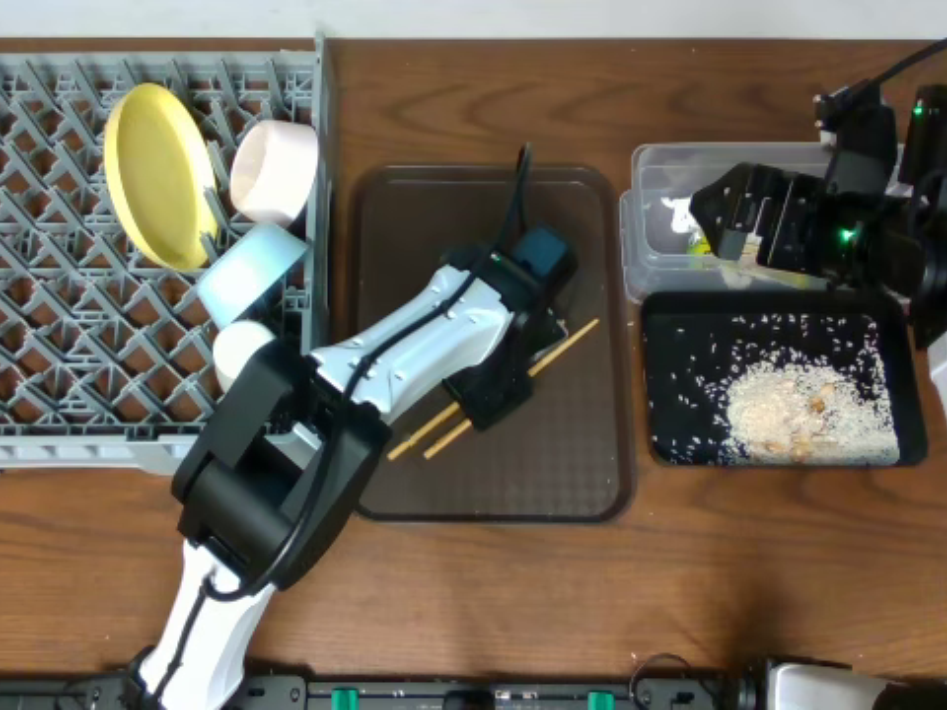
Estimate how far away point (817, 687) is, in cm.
60.7
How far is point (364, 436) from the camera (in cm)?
49.3
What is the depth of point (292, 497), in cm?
50.5
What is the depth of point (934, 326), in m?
0.483
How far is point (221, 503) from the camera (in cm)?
52.1
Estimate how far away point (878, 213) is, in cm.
57.2
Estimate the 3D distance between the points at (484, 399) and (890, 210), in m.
0.373
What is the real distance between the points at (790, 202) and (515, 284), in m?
0.194
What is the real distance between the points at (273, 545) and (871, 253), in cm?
41.1
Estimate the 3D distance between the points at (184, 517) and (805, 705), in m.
0.441
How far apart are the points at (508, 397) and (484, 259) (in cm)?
19.6
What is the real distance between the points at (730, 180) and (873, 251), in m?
0.112
